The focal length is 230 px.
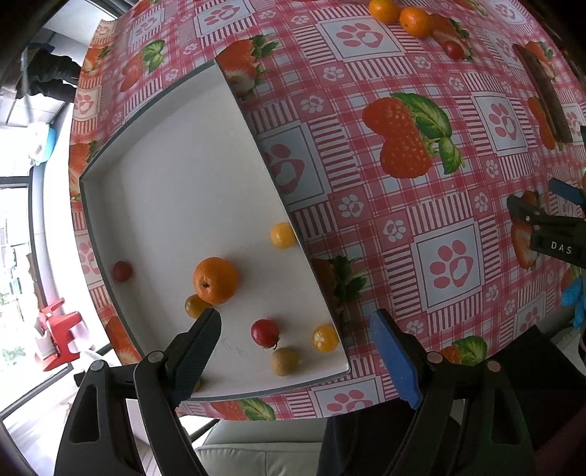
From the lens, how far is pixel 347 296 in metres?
0.19

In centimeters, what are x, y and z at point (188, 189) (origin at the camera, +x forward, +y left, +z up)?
(19.1, 10.2, 5.7)

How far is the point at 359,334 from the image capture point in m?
0.19

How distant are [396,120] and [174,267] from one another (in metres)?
0.25

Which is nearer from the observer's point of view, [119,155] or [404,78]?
[404,78]

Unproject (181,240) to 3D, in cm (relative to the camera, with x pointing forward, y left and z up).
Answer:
(19.9, 11.1, 0.9)

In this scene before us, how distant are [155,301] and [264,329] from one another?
135 millimetres

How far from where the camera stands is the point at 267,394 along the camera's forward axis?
179 millimetres

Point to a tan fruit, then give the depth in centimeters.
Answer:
[284,361], 18.2 centimeters

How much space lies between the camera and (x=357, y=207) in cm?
17.8

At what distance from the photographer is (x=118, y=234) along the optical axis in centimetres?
20.8

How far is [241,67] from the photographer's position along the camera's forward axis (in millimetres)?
170

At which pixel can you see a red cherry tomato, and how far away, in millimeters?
(265, 331), 182 millimeters

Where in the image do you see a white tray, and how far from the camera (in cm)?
[175,175], 19.1 cm

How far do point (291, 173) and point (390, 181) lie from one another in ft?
0.28

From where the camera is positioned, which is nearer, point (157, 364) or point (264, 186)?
point (157, 364)

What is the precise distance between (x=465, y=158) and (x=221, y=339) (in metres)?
0.30

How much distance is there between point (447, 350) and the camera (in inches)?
7.21

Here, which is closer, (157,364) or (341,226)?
(157,364)

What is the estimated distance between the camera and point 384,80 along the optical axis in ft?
0.51
